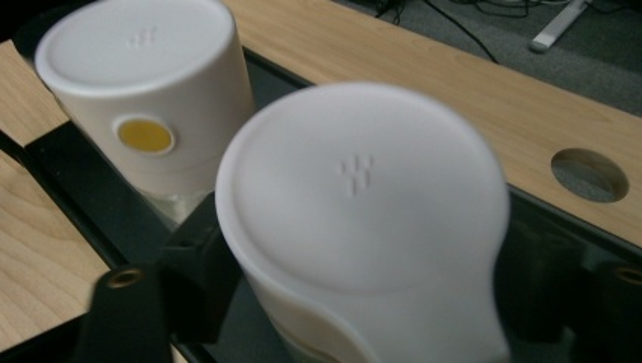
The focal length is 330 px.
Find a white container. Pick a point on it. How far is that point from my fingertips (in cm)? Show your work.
Where the fingertips would meet: at (346, 200), depth ≈ 11.2 cm
White container: at (364, 207), depth ≈ 7.1 cm
Ahead = object depth - fingertip depth = 7.1 - 11.2 = -4.1 cm
Right of the fingertips ≈ 0.1 cm
Down from the fingertips ≈ -0.1 cm
Total distance = sqrt(ahead^2 + right^2 + down^2) = sqrt((-4.1)^2 + 0.1^2 + (-0.1)^2) = 4.1 cm
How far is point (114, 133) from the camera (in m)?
0.10
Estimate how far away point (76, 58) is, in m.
0.10
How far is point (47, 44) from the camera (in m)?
0.10
